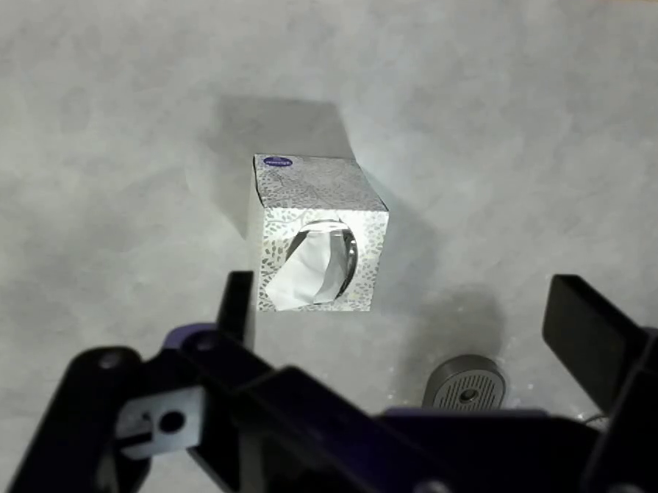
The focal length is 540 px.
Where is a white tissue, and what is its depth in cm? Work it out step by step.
Pixel: (305, 284)
Endpoints: (287, 309), (342, 238)
Apparent span = √((342 − 287)² + (309 − 238)²) = 90 px
Physical span ≈ 8.0 cm
Distance from the camera = focal length × physical span ÷ apparent span = 540 × 8.0 ÷ 90 = 48.0 cm
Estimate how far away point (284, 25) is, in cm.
51.6
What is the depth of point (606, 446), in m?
0.080
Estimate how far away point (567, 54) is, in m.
0.573
